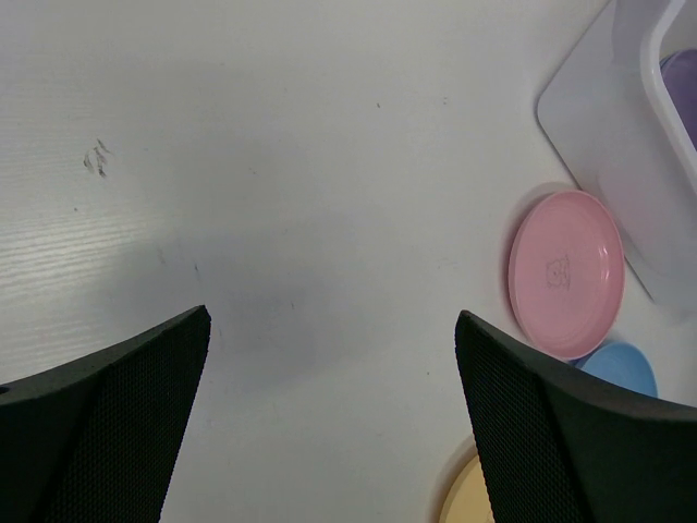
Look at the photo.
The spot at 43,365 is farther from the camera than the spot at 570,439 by 216 mm.
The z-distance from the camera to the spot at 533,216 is 478 mm.
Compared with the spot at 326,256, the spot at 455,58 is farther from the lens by 63 mm.
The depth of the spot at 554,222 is 510 mm.
